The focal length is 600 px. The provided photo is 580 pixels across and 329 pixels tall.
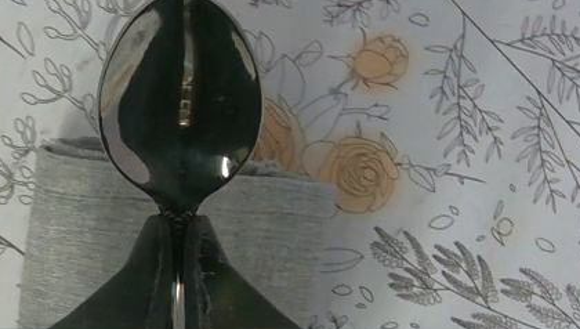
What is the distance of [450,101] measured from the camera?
0.724 feet

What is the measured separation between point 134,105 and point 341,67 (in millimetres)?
107

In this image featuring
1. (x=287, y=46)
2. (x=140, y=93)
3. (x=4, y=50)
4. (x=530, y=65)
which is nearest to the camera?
(x=140, y=93)

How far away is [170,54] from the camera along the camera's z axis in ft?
0.384

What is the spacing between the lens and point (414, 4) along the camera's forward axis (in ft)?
0.708

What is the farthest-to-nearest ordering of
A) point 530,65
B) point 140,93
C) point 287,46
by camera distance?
point 530,65, point 287,46, point 140,93

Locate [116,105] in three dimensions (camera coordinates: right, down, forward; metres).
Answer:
(-0.035, -0.012, 0.117)

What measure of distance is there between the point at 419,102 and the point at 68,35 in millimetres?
122

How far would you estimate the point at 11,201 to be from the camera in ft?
0.609

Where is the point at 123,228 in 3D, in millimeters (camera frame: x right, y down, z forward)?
(-53, 21, 186)

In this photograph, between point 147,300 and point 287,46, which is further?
point 287,46

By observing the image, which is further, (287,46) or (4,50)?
(287,46)

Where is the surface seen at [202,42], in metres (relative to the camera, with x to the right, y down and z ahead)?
(-0.018, -0.024, 0.118)

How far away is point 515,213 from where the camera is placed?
0.228m

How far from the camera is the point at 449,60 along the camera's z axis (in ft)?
0.721

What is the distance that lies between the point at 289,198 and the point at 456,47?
8.1cm

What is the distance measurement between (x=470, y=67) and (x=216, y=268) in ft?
0.485

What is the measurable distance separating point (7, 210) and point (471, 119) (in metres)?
0.163

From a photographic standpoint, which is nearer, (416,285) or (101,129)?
(101,129)

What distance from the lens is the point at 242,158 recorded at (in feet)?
0.419

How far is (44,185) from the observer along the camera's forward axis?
0.604 feet

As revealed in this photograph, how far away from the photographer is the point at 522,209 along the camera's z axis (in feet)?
0.750

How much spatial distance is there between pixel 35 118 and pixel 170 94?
0.090 meters
